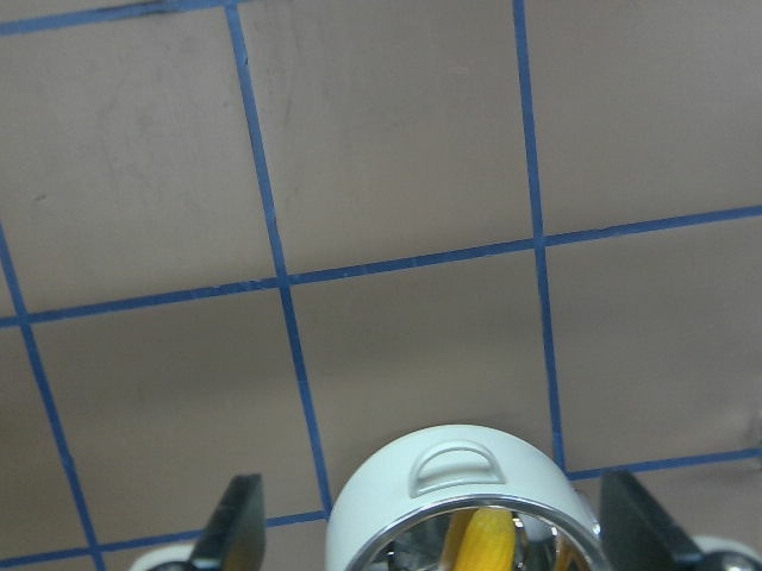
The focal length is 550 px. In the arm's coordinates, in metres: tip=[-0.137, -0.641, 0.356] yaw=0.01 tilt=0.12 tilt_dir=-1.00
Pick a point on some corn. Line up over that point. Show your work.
Corn: pixel (488, 546)
Spot straight below the gripper: (373, 271)
Error right in the picture ≈ 0.092 m
Error up in the picture ≈ -0.222 m
Picture right, in the arm's axes = (cos(yaw), sin(yaw)) = (cos(0.01), sin(0.01)) = (1.000, 0.010)
Picture up, in the arm's axes = (-sin(yaw), cos(yaw)) = (-0.010, 1.000)
Move = error right · picture right + error up · picture up = 0.092 · (1.000, 0.010) + (-0.222) · (-0.010, 1.000) = (0.094, -0.221) m
Goal = tip + move = (-0.137, -0.641) + (0.094, -0.221) = (-0.043, -0.862) m
Length of the move = √(0.094² + (-0.221)²) = 0.240 m
Lined up to begin with (within 0.02 m)? 0.240 ≥ 0.02, so no
